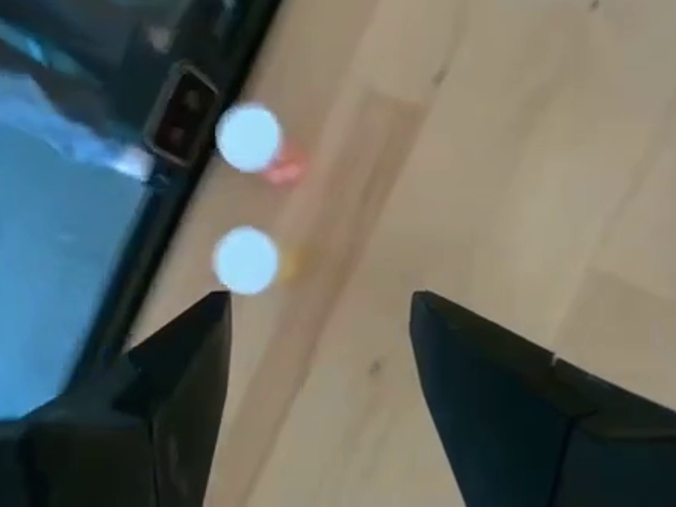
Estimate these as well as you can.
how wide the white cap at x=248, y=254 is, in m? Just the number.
0.027
